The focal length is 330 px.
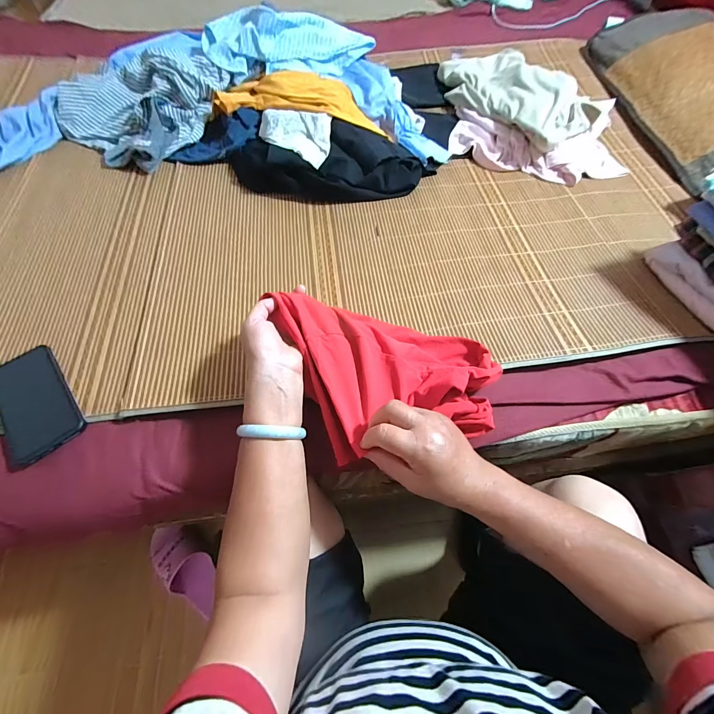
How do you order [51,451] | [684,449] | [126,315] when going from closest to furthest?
[51,451] → [126,315] → [684,449]

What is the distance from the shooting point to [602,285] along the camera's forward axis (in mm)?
549

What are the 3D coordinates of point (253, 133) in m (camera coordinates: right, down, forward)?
(-0.207, -0.447, 0.655)

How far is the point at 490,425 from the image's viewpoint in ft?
1.310

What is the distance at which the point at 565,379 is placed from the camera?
1.571ft

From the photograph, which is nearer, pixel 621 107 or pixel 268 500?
pixel 268 500

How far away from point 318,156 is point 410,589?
0.903 metres

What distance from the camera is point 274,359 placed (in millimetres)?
367

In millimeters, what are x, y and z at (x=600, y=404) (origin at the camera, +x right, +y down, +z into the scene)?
(344, 67, 463)

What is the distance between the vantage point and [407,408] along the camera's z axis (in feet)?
1.074

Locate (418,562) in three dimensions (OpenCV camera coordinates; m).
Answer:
(0.139, 0.464, 0.738)

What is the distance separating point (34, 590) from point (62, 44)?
4.446ft

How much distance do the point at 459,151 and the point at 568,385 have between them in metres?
0.569

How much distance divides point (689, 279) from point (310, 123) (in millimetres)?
688

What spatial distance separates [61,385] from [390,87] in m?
0.839

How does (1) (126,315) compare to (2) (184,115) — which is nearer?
(1) (126,315)

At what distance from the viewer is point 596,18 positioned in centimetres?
97.4

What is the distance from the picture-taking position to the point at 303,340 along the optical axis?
39.1cm

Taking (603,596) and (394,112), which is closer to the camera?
(603,596)

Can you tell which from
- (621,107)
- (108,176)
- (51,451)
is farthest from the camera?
(621,107)

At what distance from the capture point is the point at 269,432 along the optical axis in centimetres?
34.0

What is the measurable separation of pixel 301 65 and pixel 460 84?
0.389 m

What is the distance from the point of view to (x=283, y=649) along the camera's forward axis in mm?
274
